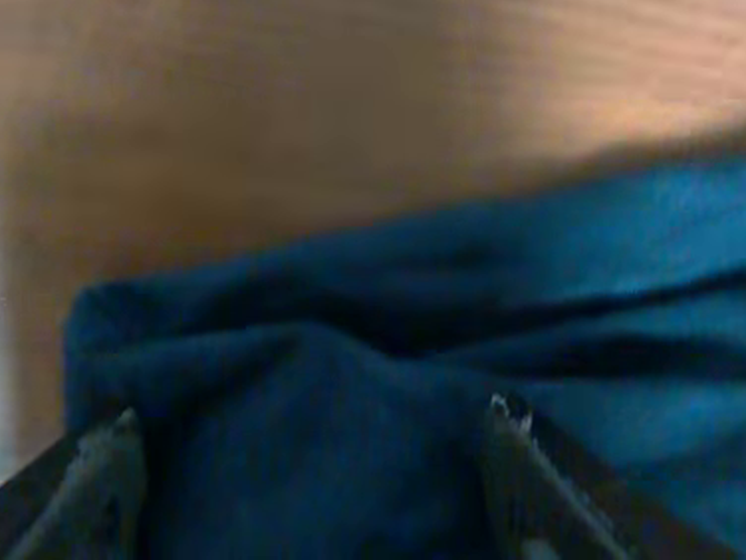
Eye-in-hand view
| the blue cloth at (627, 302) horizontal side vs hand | Right |
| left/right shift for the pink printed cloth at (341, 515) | No pink printed cloth in view |
